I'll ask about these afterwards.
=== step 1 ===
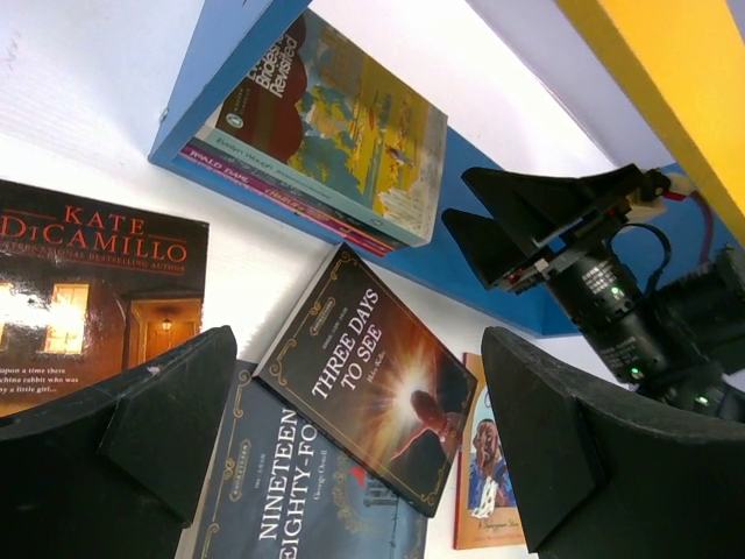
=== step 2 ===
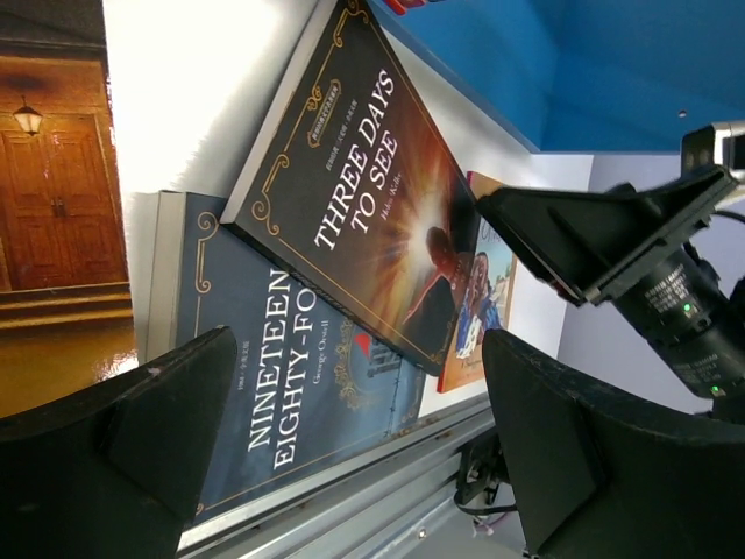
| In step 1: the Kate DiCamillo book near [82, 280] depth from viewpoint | 10.4 inches |
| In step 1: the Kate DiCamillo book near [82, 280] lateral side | Left |
